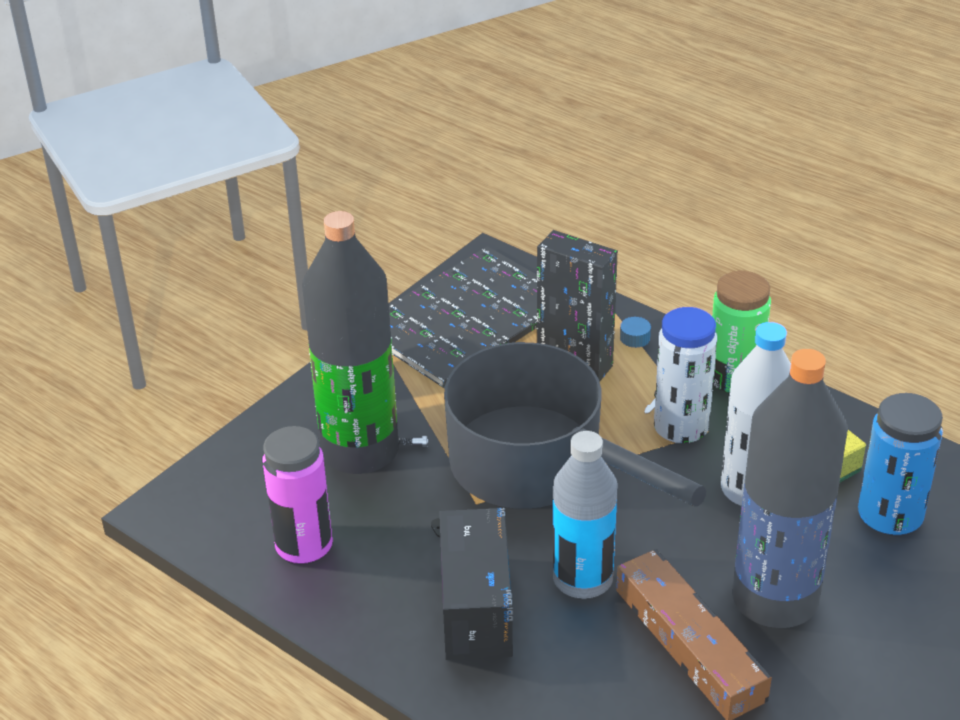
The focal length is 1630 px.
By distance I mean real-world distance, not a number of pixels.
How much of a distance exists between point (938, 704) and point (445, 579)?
0.483 metres

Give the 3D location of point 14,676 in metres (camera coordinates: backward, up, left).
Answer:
(-2.782, -0.539, 0.792)

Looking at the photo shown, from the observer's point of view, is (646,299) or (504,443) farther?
(646,299)

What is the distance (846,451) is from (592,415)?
0.918 feet

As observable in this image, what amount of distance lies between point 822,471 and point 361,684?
0.486 m

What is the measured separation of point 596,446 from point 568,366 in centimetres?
27.3

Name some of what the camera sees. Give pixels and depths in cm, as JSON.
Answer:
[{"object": "pot", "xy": [532, 411], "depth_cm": 187.4}, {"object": "book", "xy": [463, 313], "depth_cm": 200.5}]

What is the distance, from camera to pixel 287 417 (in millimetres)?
1882

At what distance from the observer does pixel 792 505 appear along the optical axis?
1516 millimetres

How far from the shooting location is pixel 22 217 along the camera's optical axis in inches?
151.10

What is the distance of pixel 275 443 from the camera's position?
1.632m

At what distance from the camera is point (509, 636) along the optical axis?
1584 millimetres

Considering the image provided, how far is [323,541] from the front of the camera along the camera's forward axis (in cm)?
169.5

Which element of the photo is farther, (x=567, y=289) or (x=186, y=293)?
(x=186, y=293)

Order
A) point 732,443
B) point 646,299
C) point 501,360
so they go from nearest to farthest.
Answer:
point 732,443, point 501,360, point 646,299

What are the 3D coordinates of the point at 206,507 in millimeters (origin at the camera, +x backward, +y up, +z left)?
(-1772, -160, 297)

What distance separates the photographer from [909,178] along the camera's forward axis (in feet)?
12.747

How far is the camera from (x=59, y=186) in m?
3.433
